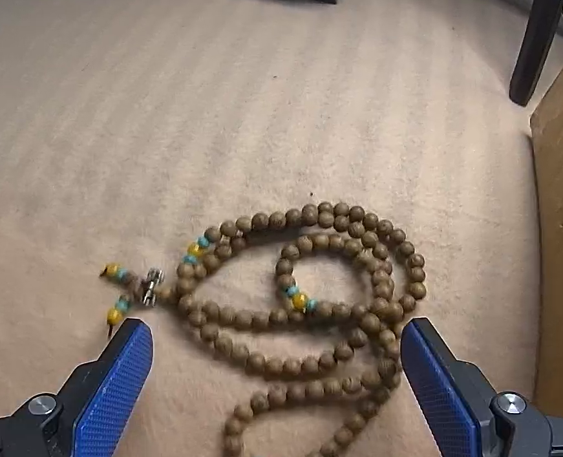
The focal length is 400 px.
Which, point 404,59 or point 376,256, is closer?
point 376,256

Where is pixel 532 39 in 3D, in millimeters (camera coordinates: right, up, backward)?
(147, 109, -178)

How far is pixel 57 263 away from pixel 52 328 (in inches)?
1.18

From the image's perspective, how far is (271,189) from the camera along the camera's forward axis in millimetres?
170

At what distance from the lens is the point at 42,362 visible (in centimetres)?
13.9

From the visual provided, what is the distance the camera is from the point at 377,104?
7.50 inches

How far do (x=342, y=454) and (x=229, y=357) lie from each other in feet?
0.180

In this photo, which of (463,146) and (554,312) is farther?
(463,146)

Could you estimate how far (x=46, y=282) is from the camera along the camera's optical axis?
0.155m

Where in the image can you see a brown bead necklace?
[311,306]

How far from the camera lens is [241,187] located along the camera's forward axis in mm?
172

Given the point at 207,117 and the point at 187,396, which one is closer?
the point at 187,396

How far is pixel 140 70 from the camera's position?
0.209 metres

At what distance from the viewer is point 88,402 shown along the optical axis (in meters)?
0.074

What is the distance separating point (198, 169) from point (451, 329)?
0.128 m

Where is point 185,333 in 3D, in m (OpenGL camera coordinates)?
(-0.036, -0.040, -0.144)

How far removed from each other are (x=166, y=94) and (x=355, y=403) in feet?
0.570

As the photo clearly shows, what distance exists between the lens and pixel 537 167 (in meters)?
0.163
